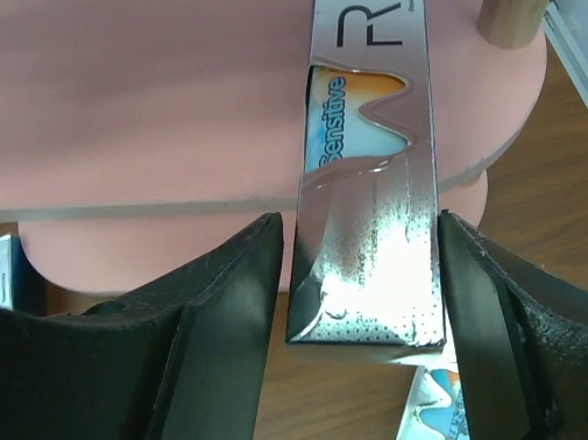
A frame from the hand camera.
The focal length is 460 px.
How far are you from the silver toothpaste carton at column 366, row 291? Measure from the fingertips. (Unit: cm)
2.4 centimetres
